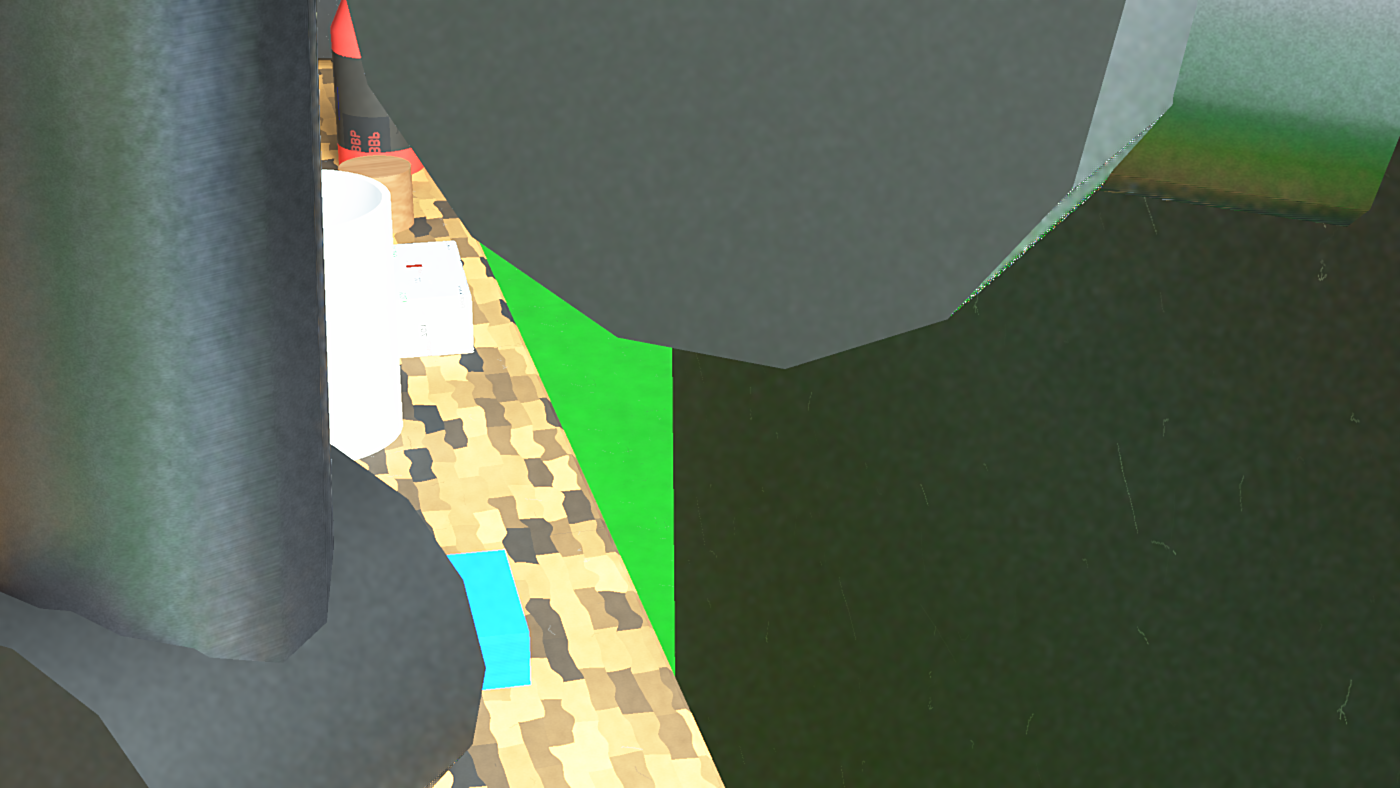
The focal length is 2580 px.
The camera sees the spot at column 303, row 652 at a depth of 590 mm.
The distance of the spot at column 836, row 703 from the spot at column 706, row 787 is about 766 mm.
The vector from the spot at column 423, row 673 to the spot at column 250, row 279 has a length of 125 mm.
The actual distance between the spot at column 542, row 359 and the spot at column 303, row 652 is close to 2855 mm.
